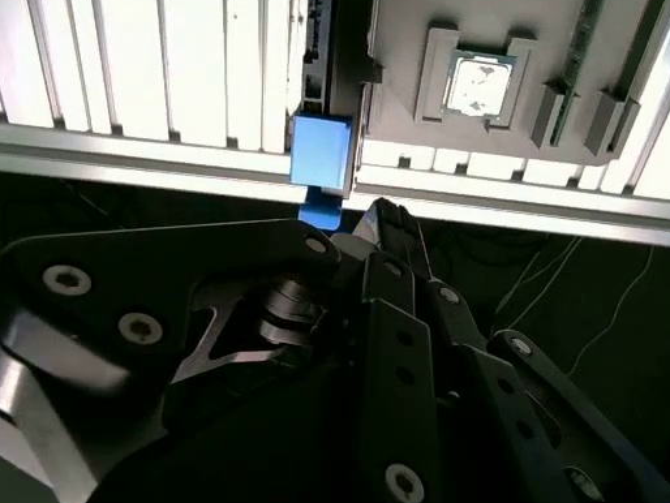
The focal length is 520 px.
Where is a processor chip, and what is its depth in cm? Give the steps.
Pixel: (477, 82)
Endpoints: (473, 115), (485, 55)
Apparent span = sqrt((485 - 473)**2 + (115 - 55)**2) = 61 px
Physical span ~ 3.4 cm
Distance = focal length * physical span / apparent span = 520 * 3.4 / 61 = 29.0 cm
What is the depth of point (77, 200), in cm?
130.5
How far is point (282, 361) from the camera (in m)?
0.106
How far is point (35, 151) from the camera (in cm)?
36.2
